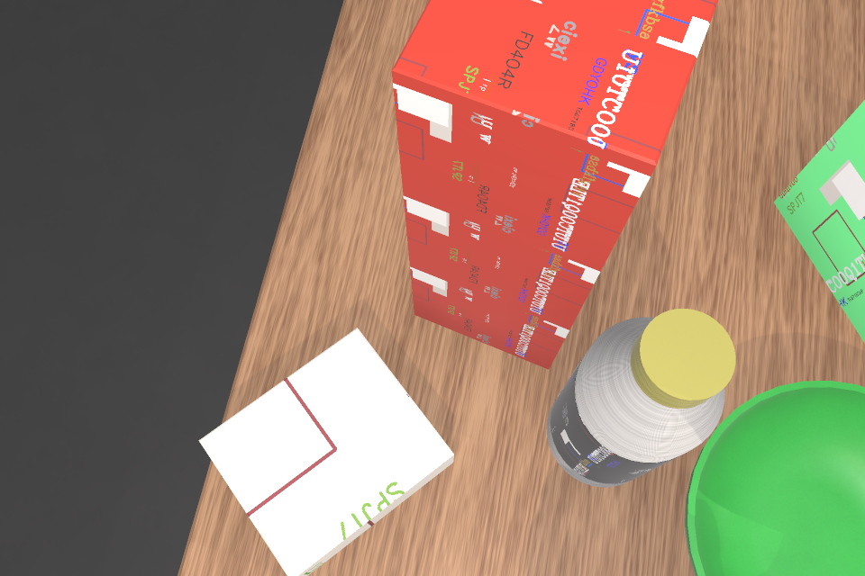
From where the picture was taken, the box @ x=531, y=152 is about 21.6 cm away.
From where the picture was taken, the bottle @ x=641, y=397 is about 26.2 cm away.
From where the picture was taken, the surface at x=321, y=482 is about 34.5 cm away.
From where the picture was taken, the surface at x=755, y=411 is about 35.6 cm away.
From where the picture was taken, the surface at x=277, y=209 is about 112.2 cm away.
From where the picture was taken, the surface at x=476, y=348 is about 39.5 cm away.
